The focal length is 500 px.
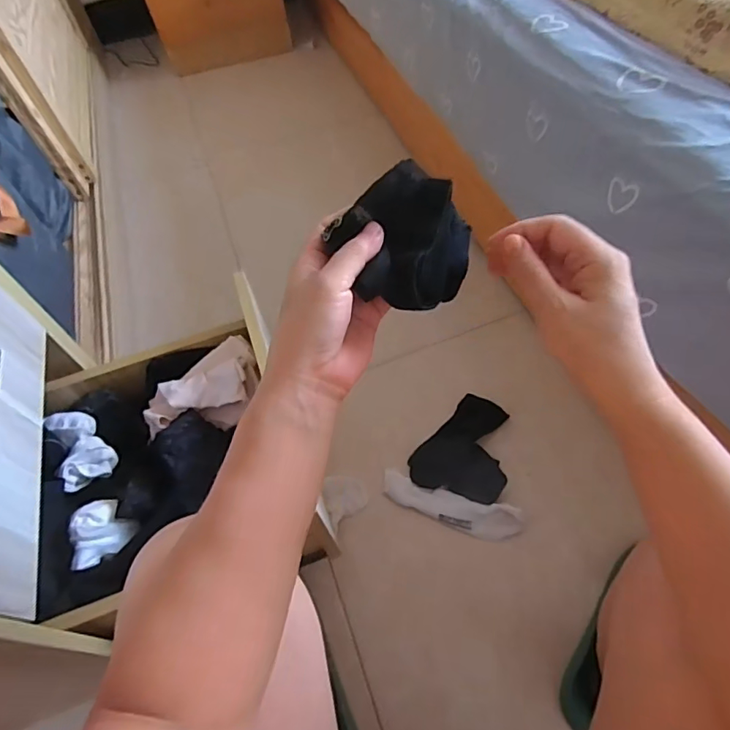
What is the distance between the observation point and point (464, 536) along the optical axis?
0.78 m

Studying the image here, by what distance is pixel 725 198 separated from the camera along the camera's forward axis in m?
0.47

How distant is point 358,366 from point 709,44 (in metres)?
0.61

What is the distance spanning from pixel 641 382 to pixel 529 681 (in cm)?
59.4

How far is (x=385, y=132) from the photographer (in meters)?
1.39

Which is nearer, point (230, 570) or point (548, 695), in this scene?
point (230, 570)

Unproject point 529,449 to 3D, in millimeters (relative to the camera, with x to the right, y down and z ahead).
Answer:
(272, 139, 821)

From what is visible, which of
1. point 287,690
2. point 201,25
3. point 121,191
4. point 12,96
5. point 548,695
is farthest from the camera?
point 201,25

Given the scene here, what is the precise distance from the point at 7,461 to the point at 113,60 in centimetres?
192.7

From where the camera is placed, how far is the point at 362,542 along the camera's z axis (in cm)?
77.8

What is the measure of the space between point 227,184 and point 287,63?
62.8 cm

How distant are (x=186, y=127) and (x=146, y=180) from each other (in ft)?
0.94

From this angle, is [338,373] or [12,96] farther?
[12,96]

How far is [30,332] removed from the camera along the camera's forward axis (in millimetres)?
638

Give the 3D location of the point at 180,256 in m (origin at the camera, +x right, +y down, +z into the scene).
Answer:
(-0.479, -0.285, 1.318)

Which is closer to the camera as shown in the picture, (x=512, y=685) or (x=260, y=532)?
(x=260, y=532)

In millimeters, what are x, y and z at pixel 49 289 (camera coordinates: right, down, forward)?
(-535, -130, 872)

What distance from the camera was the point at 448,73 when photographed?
0.89m

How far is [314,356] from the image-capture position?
11.98 inches

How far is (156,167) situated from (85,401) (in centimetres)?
91.4

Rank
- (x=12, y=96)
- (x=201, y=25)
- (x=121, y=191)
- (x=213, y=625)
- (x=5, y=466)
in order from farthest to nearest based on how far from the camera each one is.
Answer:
(x=201, y=25)
(x=121, y=191)
(x=12, y=96)
(x=5, y=466)
(x=213, y=625)

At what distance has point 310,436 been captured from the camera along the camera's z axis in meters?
0.32

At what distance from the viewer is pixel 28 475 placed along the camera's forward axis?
0.54 meters
